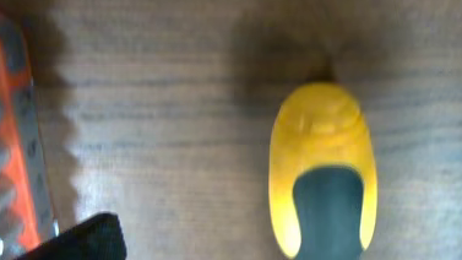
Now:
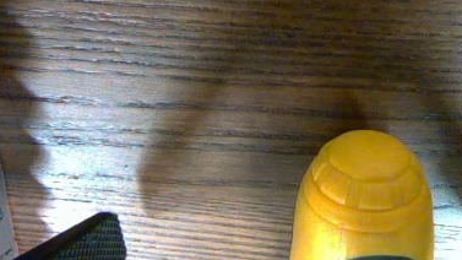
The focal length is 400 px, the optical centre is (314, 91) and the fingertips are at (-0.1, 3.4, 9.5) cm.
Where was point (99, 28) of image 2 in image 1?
[117, 26]
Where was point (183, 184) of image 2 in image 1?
[185, 147]
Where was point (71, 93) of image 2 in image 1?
[95, 78]
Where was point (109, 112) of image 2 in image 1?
[125, 91]
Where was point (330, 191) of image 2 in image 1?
[291, 125]
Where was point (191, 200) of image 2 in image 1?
[192, 160]
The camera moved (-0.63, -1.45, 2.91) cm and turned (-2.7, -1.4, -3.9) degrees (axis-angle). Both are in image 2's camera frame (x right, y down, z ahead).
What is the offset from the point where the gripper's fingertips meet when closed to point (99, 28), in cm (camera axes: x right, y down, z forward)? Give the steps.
Match in image 1: (117, 26)
Lens distortion: small
Without the rotation = (117, 26) rotated by (2.7, 1.4, 3.9) degrees = (133, -6)
Parallax in x = 133 - 99 = 34 px
Pixels from centre = 133 - 314 = -181 px
Depth = (focal length · move right - pixels from centre · move ahead) / parallax = (400 · (-0.63) - (-181) · 2.91) / 34 = (-252 - (-526.71)) / 34 = 274.71 / 34 = 8.1 cm
Right of the camera = (x - centre x) · depth / focal length = (99 - 314) · 8.1 / 400 = -4.4 cm
Down from the camera = (y - centre y) · depth / focal length = (28 - 91) · 8.1 / 400 = -1.3 cm
Offset = (right, down, depth) - fingertips = (-4.4, -1.3, 8.1) - (-0.1, 3.4, 9.5) = (-4.3, -4.7, -1.4) cm
Between the fingers? no
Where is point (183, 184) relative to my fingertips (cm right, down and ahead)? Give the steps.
Match in image 1: (185, 147)
Lens distortion: small
Without the rotation = (185, 147) rotated by (2.7, 1.4, 3.9) degrees = (193, 119)
Parallax in y = 119 - 184 = -65 px
Pixels from centre = 119 - 91 = 28 px
Depth = (focal length · move down - pixels from centre · move ahead) / parallax = (400 · (-1.45) - 28 · 2.91) / (-65) = (-580 - 81.48) / (-65) = -661.48 / (-65) = 10.2 cm
Right of the camera = (x - centre x) · depth / focal length = (183 - 314) · 10.2 / 400 = -3.3 cm
Down from the camera = (y - centre y) · depth / focal length = (184 - 91) · 10.2 / 400 = 2.4 cm
Offset = (right, down, depth) - fingertips = (-3.3, 2.4, 10.2) - (-0.1, 3.4, 9.5) = (-3.2, -1.0, 0.7) cm
Between the fingers? maybe
